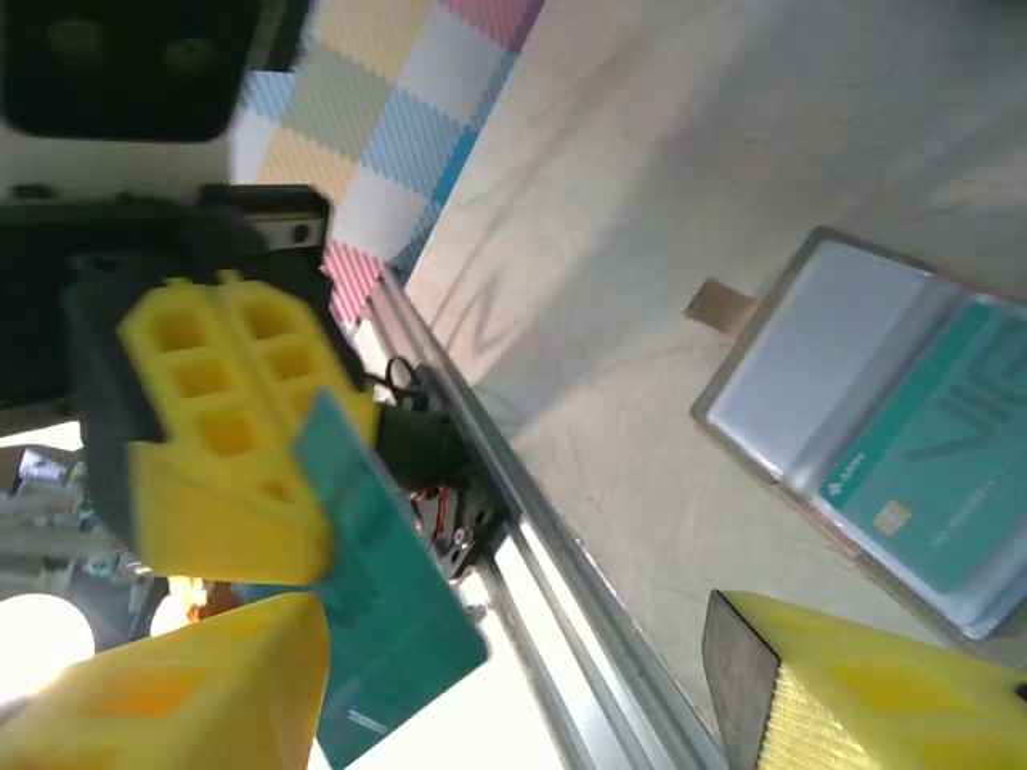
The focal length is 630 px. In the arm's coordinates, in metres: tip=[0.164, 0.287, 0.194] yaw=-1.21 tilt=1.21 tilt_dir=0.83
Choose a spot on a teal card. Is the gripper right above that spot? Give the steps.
Teal card: at (387, 610)
Where the gripper would land: (978, 684)
Offset right in the picture ≈ -0.028 m
Offset up in the picture ≈ 0.005 m
Picture right, in the arm's axes = (cos(yaw), sin(yaw)) = (cos(-1.21), sin(-1.21)) = (0.353, -0.936)
Picture up, in the arm's axes = (-sin(yaw), cos(yaw)) = (0.936, 0.353)
Move = offset right * picture right + offset up * picture up = -0.028 * (0.353, -0.936) + 0.005 * (0.936, 0.353) = (-0.005, 0.028) m
Target = tip + move = (0.164, 0.287) + (-0.005, 0.028) = (0.159, 0.315) m
Distance to move = sqrt((-0.005)^2 + 0.028^2) = 0.028 m
Lined up (within 0.02 m)? 0.028 >= 0.02, so no
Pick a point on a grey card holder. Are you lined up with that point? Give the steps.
Grey card holder: at (820, 355)
Where the gripper would land: (978, 684)
Offset right in the picture ≈ -0.013 m
Offset up in the picture ≈ 0.125 m
Picture right, in the arm's axes = (cos(yaw), sin(yaw)) = (cos(-1.21), sin(-1.21)) = (0.353, -0.936)
Picture up, in the arm's axes = (-sin(yaw), cos(yaw)) = (0.936, 0.353)
Move = offset right * picture right + offset up * picture up = -0.013 * (0.353, -0.936) + 0.125 * (0.936, 0.353) = (0.112, 0.056) m
Target = tip + move = (0.164, 0.287) + (0.112, 0.056) = (0.276, 0.343) m
Distance to move = sqrt(0.112^2 + 0.056^2) = 0.125 m
Lined up (within 0.02 m)? 0.125 >= 0.02, so no
